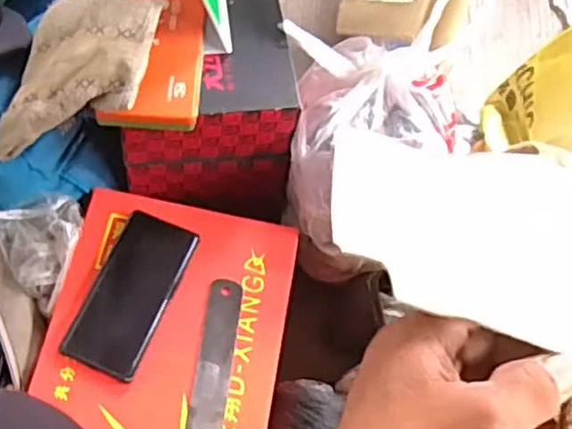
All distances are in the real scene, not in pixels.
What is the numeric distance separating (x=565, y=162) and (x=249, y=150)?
1.096 feet

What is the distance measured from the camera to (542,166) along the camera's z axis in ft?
1.304

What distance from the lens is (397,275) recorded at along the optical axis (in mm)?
306

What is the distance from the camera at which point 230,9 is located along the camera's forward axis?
26.18 inches

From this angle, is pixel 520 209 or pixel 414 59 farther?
pixel 414 59

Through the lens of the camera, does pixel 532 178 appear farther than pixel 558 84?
No

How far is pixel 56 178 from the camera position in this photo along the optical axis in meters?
0.651

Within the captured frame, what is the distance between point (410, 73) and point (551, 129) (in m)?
0.142

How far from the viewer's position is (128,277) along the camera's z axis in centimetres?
79.0

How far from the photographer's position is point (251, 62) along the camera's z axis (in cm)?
64.7

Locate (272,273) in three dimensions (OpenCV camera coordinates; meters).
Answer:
(-0.015, 0.059, 0.675)

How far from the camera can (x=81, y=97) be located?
1.814 feet

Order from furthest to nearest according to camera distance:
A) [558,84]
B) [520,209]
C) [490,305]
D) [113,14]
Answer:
[558,84]
[113,14]
[520,209]
[490,305]

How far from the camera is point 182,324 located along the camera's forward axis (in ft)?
2.073

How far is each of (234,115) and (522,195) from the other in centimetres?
31.4

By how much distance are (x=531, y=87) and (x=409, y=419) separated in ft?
1.790

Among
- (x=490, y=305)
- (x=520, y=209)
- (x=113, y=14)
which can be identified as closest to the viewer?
(x=490, y=305)

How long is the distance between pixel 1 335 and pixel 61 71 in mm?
247

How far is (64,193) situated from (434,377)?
481mm

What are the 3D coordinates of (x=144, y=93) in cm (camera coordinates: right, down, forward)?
(-12.3, -10.5, 57.6)

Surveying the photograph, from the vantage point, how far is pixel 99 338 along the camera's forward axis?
0.767 meters

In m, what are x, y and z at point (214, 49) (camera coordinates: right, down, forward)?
(-0.068, -0.155, 0.637)
